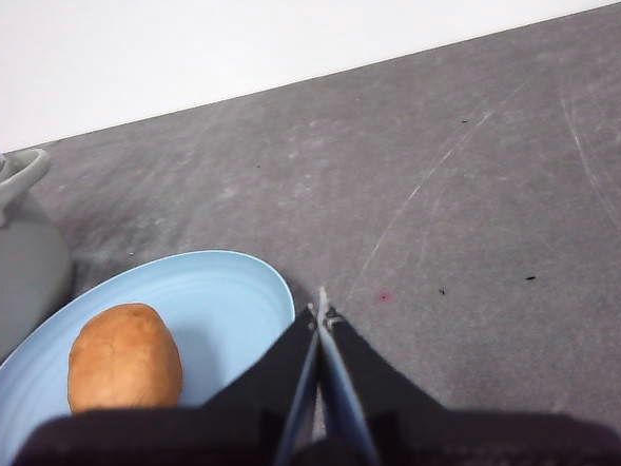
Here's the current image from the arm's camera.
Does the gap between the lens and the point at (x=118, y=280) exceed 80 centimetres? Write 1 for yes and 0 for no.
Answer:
0
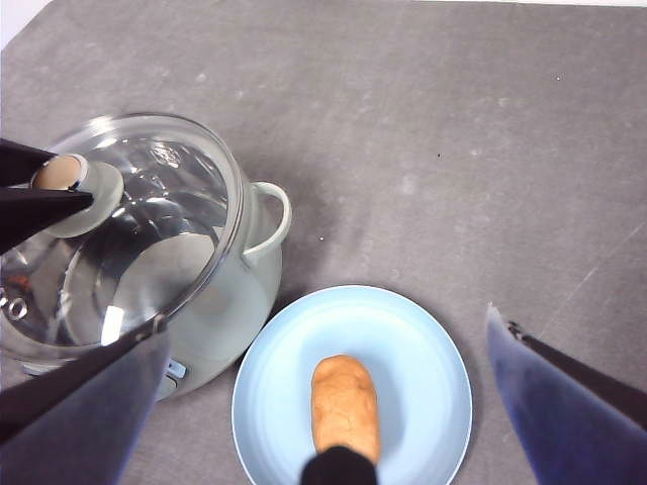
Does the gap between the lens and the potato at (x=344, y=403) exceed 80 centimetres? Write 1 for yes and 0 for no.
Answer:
0
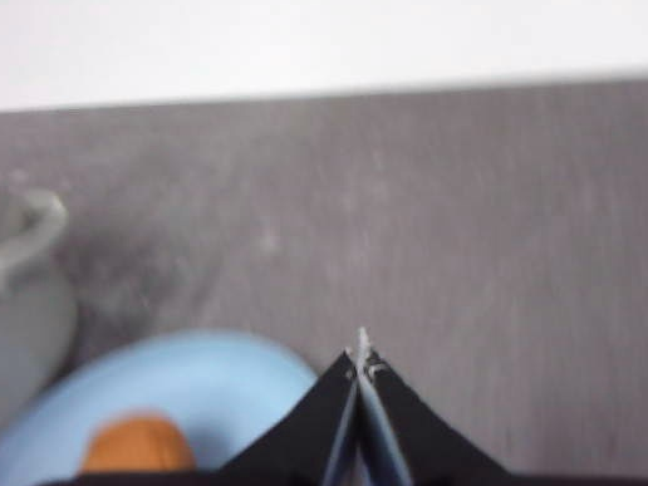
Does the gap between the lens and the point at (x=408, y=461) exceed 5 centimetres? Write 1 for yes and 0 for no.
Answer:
1
